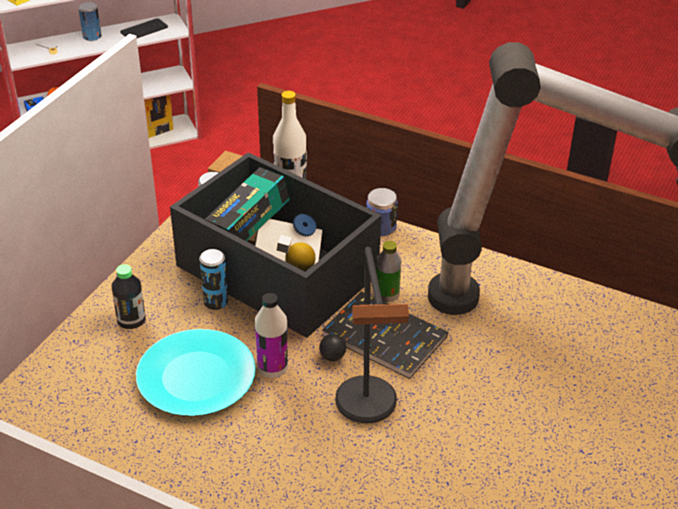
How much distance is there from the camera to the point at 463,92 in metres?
4.610

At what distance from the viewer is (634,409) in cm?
227.4

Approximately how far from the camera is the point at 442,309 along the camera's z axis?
247.2 cm

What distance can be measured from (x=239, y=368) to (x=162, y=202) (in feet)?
5.937

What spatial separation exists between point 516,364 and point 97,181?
1.144m

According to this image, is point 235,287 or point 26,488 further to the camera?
point 235,287

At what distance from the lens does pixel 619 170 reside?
4.215 meters

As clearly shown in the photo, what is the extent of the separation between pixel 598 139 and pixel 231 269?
5.852 ft

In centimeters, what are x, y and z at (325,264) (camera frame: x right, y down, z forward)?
(-2.7, 2.0, 235.5)

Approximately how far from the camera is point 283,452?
2.183 m

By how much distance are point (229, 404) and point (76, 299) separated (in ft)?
2.674

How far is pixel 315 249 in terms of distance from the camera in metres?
2.539

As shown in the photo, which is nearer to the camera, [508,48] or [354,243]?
[508,48]

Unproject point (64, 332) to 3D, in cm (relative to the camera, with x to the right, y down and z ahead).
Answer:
(-58.2, 16.5, 242.9)

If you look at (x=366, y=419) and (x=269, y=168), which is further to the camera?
(x=269, y=168)

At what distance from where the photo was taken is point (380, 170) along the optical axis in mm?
2937

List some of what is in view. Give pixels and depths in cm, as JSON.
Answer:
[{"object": "block", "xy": [284, 244], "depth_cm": 243.5}, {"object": "book", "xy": [389, 339], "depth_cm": 239.6}]

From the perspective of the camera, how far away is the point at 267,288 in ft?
7.924
